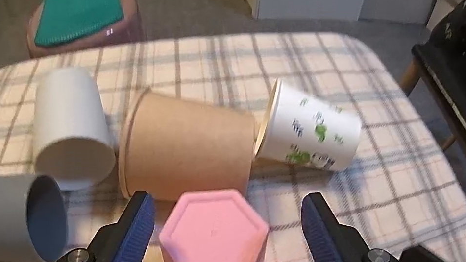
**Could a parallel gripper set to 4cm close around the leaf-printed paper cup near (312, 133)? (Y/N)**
N

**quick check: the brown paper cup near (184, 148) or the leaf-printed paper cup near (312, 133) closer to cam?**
the brown paper cup

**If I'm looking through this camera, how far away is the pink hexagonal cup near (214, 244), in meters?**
0.132m

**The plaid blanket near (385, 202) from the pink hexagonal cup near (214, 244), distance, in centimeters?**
19.4cm

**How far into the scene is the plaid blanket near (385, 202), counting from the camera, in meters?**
0.248m

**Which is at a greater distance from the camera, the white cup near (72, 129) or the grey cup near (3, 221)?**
the white cup

